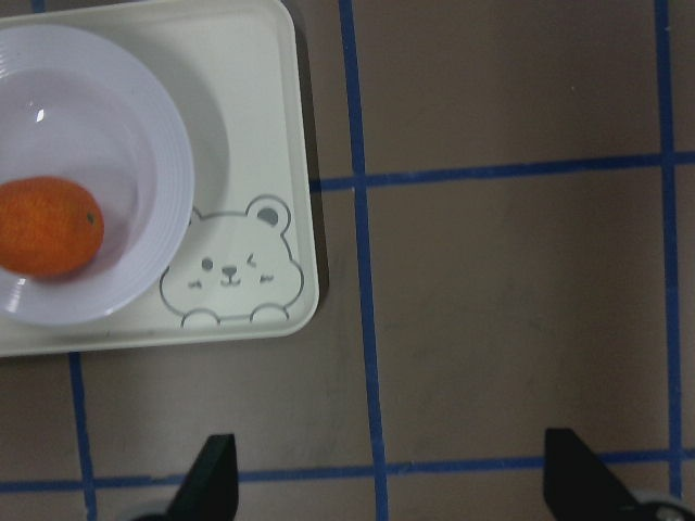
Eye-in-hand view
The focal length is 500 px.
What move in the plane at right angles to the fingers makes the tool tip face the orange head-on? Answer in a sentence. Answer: In the plane at right angles to the fingers, the tool must move to align with the orange by 22.2 cm left and 6.9 cm up.
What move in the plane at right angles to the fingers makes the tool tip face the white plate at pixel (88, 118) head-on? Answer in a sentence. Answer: In the plane at right angles to the fingers, the tool must move to align with the white plate at pixel (88, 118) by 21.7 cm left and 14.7 cm up.
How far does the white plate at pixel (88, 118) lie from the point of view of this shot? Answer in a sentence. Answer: The white plate at pixel (88, 118) has a depth from the camera of 39.1 cm.
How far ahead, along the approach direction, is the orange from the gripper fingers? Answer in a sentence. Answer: The gripper's remaining advance to be level with the orange is 20.0 cm.
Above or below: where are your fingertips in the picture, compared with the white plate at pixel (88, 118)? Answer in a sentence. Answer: The fingertips appear below the white plate at pixel (88, 118) in the picture.
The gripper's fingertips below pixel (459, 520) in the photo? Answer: No.
